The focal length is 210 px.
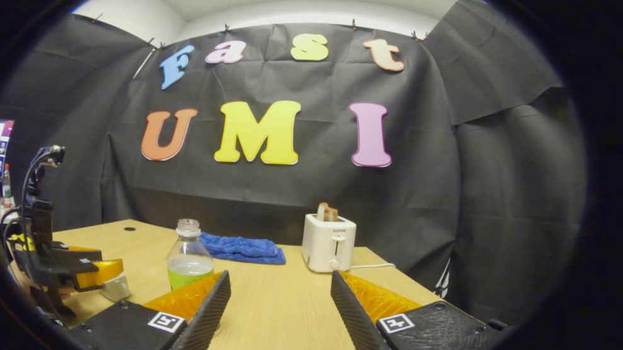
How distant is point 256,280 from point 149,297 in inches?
10.86

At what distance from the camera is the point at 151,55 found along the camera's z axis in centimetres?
91.4

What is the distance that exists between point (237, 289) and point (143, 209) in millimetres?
802

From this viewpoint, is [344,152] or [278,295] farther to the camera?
[344,152]

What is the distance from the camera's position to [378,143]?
0.79 meters

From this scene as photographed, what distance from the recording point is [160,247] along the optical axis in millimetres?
500

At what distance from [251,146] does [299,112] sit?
0.26 m

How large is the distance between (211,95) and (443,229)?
4.297 feet

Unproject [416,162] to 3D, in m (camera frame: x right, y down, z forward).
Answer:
(0.446, -0.066, 0.779)

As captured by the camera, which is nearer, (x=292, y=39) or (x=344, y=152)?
(x=344, y=152)

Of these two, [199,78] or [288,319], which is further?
[199,78]

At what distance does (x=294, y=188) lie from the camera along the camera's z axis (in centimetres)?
79.0

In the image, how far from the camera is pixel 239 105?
0.85m

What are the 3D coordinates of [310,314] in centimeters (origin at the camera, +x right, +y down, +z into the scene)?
(0.9, 30.1, 30.1)

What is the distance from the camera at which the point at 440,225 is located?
0.73 m

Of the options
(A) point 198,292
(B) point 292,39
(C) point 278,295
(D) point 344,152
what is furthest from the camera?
(B) point 292,39

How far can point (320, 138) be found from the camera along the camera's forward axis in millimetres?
813

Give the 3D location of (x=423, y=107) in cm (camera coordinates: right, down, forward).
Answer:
(53.6, -36.1, 80.6)

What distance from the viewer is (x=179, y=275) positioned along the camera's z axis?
185 millimetres

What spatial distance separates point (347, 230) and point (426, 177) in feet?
1.61

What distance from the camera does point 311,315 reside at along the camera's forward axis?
0.981 ft

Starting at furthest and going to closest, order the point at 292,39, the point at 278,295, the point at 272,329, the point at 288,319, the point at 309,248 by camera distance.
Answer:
the point at 292,39 → the point at 309,248 → the point at 278,295 → the point at 288,319 → the point at 272,329

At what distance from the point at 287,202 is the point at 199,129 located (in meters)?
0.57
